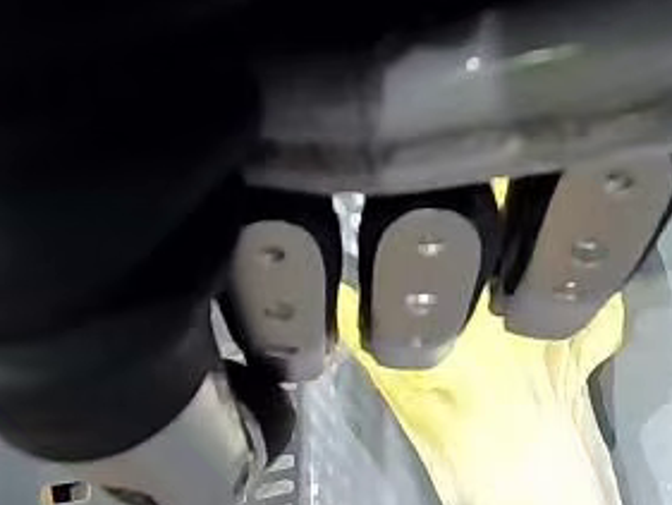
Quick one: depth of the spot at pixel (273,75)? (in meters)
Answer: 0.063 meters
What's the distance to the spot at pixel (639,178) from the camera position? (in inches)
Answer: 3.3 inches
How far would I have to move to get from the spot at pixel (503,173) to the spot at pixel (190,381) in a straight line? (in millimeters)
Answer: 38 millimeters
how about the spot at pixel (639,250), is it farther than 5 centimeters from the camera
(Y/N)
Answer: Y
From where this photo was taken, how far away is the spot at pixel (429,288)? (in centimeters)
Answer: 9.7 centimeters
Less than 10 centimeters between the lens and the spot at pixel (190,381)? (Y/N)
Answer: Y
